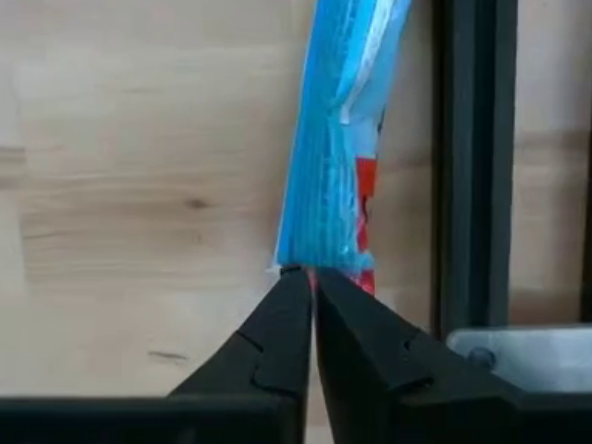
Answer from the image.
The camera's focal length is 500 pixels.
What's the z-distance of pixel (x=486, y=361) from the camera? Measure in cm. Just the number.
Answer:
16.5
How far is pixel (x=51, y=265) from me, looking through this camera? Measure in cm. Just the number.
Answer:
18.6
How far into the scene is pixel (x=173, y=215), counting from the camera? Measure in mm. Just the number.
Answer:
182
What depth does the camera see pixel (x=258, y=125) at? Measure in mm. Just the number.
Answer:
176
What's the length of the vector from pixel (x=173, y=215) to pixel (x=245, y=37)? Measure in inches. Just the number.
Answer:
2.7
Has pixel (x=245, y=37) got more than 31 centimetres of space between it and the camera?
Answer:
No
